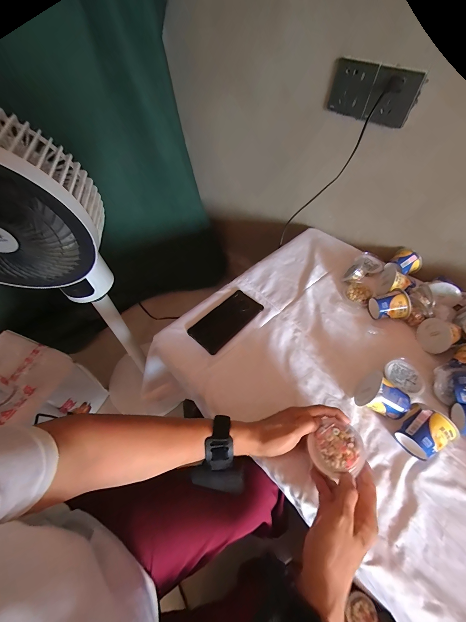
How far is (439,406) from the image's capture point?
1.452ft

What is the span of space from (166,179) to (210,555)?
1307 mm

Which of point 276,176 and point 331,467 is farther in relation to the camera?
point 276,176

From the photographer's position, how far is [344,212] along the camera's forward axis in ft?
2.26

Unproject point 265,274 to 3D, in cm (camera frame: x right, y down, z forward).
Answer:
(8.0, -9.1, 63.2)

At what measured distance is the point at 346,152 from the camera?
62.6 cm

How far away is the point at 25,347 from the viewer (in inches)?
31.94

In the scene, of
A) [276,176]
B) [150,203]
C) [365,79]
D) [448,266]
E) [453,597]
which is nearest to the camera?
[453,597]

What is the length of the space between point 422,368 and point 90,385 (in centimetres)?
86.1

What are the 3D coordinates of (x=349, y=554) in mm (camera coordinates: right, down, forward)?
(120, 249, 261)

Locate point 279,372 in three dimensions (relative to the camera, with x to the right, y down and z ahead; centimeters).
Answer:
(8.4, 11.1, 46.4)

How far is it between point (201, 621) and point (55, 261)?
570 mm

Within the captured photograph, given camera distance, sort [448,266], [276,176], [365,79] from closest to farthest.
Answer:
[365,79]
[448,266]
[276,176]

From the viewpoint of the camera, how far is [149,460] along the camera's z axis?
0.30m

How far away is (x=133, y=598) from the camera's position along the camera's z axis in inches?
12.10

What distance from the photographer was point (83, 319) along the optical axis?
105.6 cm

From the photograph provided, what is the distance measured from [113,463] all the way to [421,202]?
0.80 meters

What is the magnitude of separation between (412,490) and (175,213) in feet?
4.65

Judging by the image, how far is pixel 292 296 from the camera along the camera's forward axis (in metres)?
0.59

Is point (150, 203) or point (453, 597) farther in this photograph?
point (150, 203)

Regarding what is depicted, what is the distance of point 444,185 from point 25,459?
2.811 ft

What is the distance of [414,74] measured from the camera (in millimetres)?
471

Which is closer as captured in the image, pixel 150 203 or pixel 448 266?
pixel 448 266
